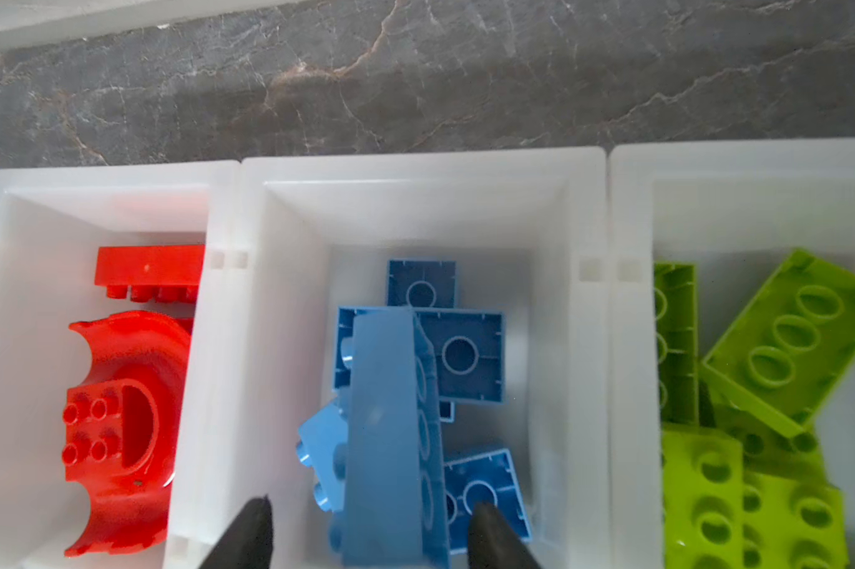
A list of the two items meant to run from left to right was accidentally written right to left. Which item heads that mistaken list, the lime green lego seen at column 777, row 362 or the blue brick seen at column 424, row 284?
The lime green lego
To shift the view from the lime green lego seen at column 777, row 362 toward the blue brick seen at column 424, row 284, should the camera pan right or left?
Left
If you scatter-plot the objects' pixel coordinates on matplotlib's default y-up axes without inverting them, which of the lime green brick seen at column 794, row 533 or the lime green lego seen at column 777, row 362 is plotted higher?
The lime green brick
